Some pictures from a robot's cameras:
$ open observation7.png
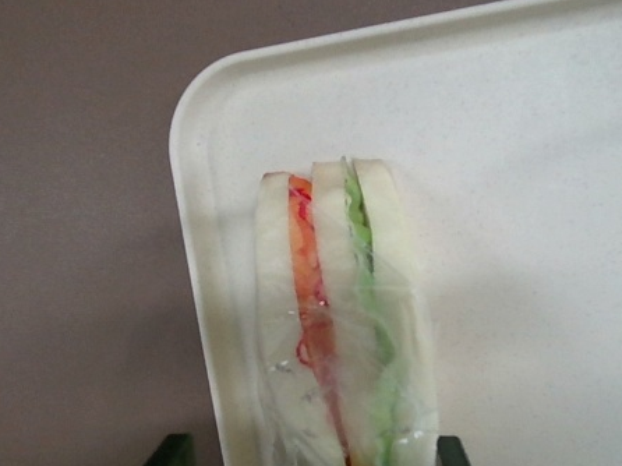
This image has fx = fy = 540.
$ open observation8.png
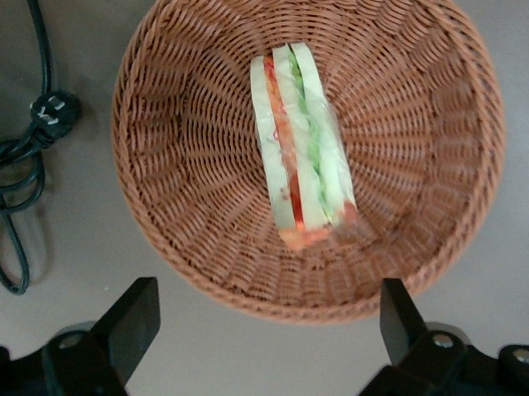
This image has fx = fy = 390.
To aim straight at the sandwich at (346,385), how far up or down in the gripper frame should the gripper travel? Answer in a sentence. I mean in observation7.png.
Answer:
In the eye-in-hand camera, the up/down gap between the gripper's aim and the sandwich at (346,385) is 26 mm up.
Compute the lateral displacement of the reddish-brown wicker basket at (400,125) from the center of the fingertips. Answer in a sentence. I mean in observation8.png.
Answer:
To be in line with the reddish-brown wicker basket at (400,125), the fingertips should slide 93 mm to the right.
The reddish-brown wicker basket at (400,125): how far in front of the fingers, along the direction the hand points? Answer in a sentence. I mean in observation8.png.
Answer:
The gripper's remaining advance to be level with the reddish-brown wicker basket at (400,125) is 164 mm.
